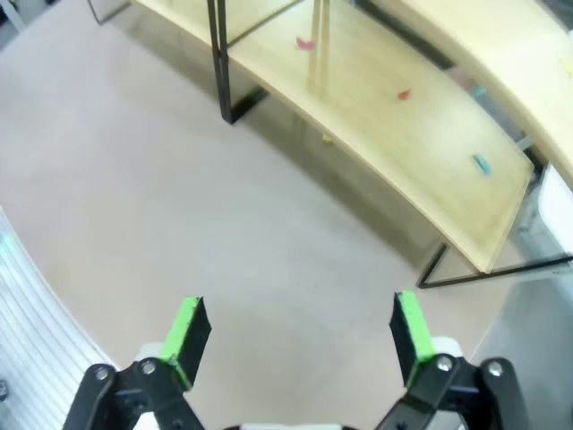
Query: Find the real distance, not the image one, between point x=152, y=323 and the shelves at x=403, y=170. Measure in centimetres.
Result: Around 38.4 cm.
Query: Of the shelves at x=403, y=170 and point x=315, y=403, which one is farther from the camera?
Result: Point x=315, y=403.
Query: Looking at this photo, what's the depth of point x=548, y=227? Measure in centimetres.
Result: Around 56.5 cm.
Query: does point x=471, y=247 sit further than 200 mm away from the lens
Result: Yes.
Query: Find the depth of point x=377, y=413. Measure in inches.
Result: Around 16.4 in.
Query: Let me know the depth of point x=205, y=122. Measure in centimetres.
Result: Around 49.2 cm.
